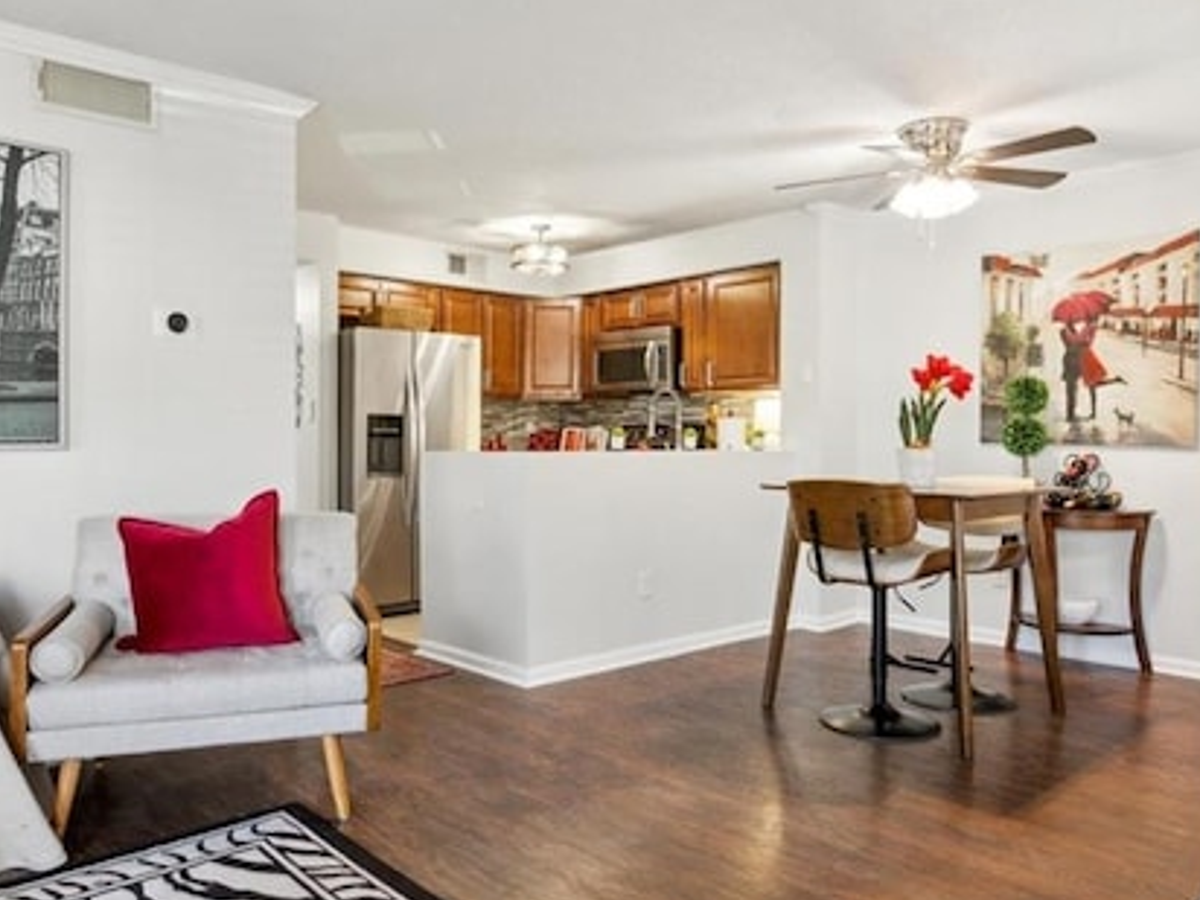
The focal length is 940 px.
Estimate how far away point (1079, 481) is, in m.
4.500
